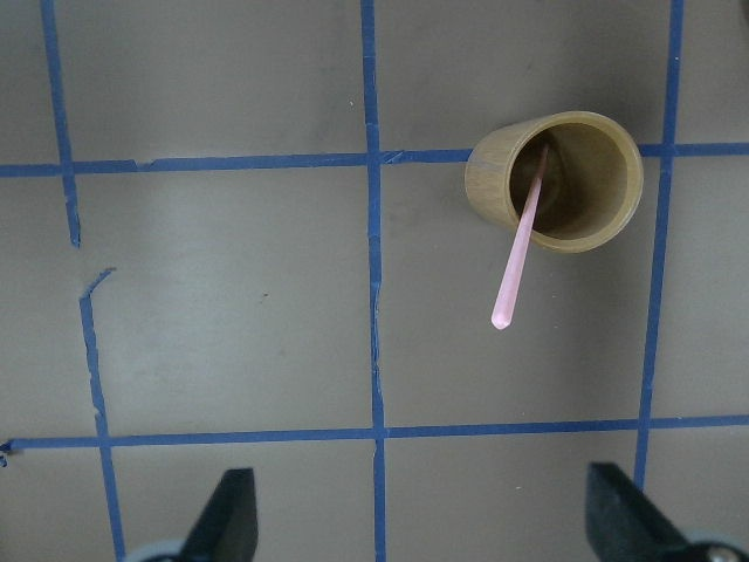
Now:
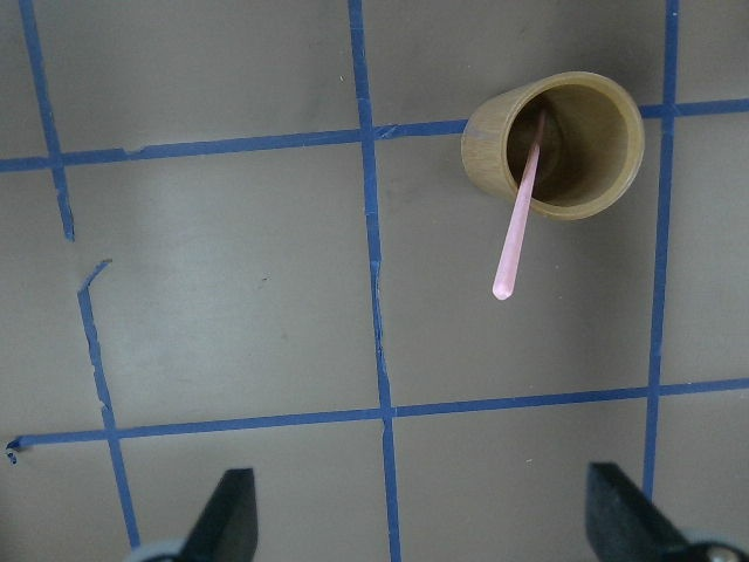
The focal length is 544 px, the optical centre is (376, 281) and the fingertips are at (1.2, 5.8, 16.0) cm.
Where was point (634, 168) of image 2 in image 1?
[633, 205]
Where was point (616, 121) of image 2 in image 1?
[616, 159]
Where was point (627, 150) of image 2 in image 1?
[627, 188]
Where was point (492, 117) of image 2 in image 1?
[496, 149]
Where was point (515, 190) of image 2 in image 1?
[516, 221]
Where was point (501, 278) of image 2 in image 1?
[500, 307]
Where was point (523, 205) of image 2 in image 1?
[524, 237]
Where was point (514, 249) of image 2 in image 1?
[513, 280]
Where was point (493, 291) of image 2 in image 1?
[492, 320]
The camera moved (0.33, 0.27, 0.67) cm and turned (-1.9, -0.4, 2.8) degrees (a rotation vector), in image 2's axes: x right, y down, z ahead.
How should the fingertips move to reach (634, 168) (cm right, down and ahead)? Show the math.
Match in image 1: (633, 205)
Lens distortion: small
Without the rotation = (633, 205) rotated by (1.9, 0.4, -2.8) degrees = (635, 174)
Shift in y = 174 − 168 = 6 px, too small to triangulate
Depth by eye ≈ 31.2 cm
Right of the camera = (x − centre x) × depth ÷ focal length = (634 − 376) × 31.2 ÷ 544 = 14.8 cm
Down from the camera = (y − centre y) × depth ÷ focal length = (168 − 281) × 31.2 ÷ 544 = -6.5 cm
Offset = (right, down, depth) − fingertips = (14.8, -6.5, 31.2) − (1.2, 5.8, 16.0) = (13.6, -12.3, 15.2) cm
Would the fingertips close on that exact spot? no
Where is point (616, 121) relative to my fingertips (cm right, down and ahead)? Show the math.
Match in image 1: (616, 159)
Lens distortion: small
Without the rotation = (616, 159) rotated by (1.9, 0.4, -2.8) degrees = (616, 128)
Shift in y = 128 − 121 = 7 px, too small to triangulate
Depth by eye ≈ 32.1 cm
Right of the camera = (x − centre x) × depth ÷ focal length = (616 − 376) × 32.1 ÷ 544 = 14.2 cm
Down from the camera = (y − centre y) × depth ÷ focal length = (121 − 281) × 32.1 ÷ 544 = -9.4 cm
Offset = (right, down, depth) − fingertips = (14.2, -9.4, 32.1) − (1.2, 5.8, 16.0) = (13.0, -15.2, 16.1) cm
Would the fingertips close on that exact spot? no
